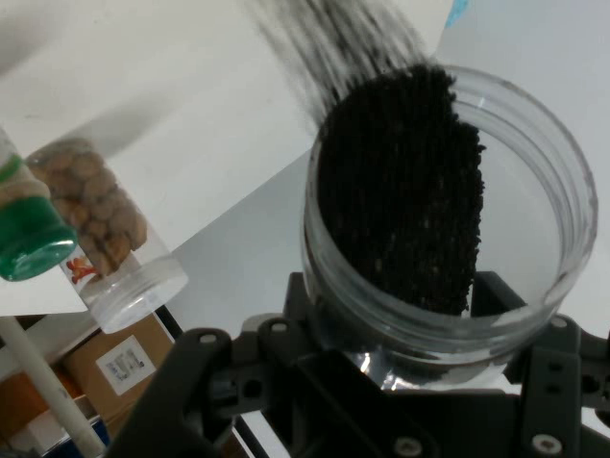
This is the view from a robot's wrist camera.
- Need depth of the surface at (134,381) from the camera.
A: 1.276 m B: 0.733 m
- A
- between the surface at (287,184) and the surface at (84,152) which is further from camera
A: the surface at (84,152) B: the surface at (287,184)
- B
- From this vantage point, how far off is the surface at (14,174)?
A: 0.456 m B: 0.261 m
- B
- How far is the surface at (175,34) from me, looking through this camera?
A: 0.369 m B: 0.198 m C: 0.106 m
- A
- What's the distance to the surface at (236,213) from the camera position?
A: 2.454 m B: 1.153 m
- B
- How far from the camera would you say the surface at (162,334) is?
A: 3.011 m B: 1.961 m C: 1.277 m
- C
